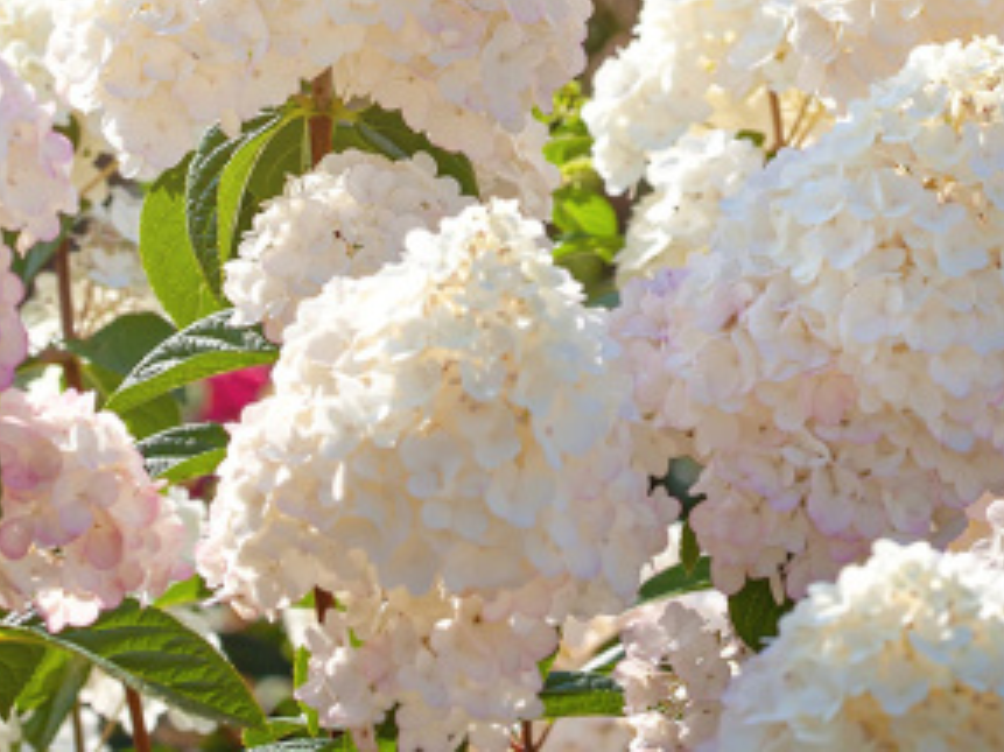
Relative to the camera, the green leaf located at <152, 659> sits at a depth of 119.3 cm.
Seen from the camera, the pink-tinged flower cluster located at <865, 330> lies at a depth of 110.7 cm.
Seen from the camera, pixel <418, 449> lies at a depth of 106.8 cm.
The distance between the camera and pixel <701, 393> comes out to 113.2 cm.
Judging by eye, pixel <746, 78> is 147.2 cm from the camera.
Measured in 3D, the distance from the pink-tinged flower cluster located at <865, 330> to the green leaf located at <152, 659> is 27.4 cm.
From where the picture was taken, pixel <414, 396> is about 106.5 cm away.
The segment joining pixel <418, 449> and pixel <746, 78> has a length of 42.4 cm.
